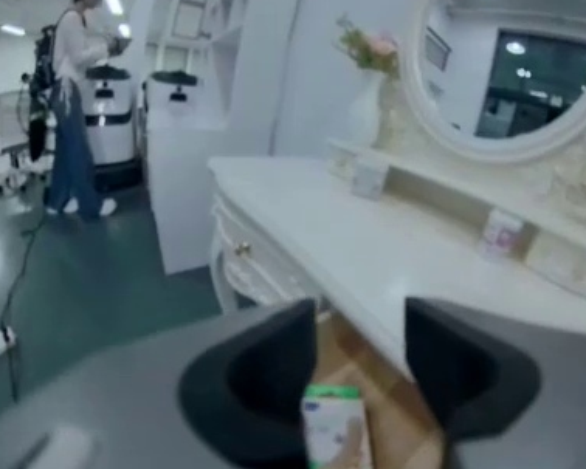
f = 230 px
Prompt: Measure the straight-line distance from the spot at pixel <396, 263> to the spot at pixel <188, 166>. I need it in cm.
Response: 102.9cm

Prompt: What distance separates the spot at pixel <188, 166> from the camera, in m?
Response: 1.041m

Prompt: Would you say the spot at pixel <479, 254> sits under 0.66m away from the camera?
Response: yes

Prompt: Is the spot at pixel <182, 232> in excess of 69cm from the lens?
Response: yes

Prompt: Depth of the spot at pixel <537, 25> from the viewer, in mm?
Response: 183mm

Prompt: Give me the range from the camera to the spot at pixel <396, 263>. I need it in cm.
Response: 28.8cm

